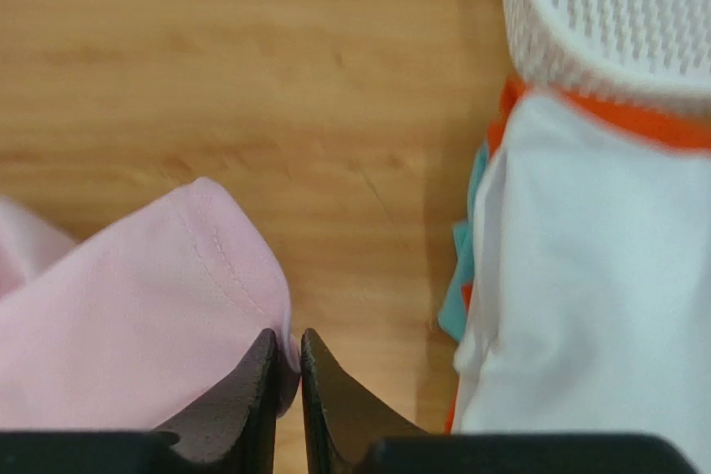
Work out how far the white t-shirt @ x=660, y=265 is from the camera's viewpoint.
Close to 25.0 cm.
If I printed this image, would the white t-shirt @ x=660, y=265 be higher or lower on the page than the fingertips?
The white t-shirt @ x=660, y=265 is higher in the image.
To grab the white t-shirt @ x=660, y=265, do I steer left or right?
The answer is right.
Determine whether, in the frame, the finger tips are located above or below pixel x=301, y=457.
The finger tips appear above pixel x=301, y=457 in the frame.
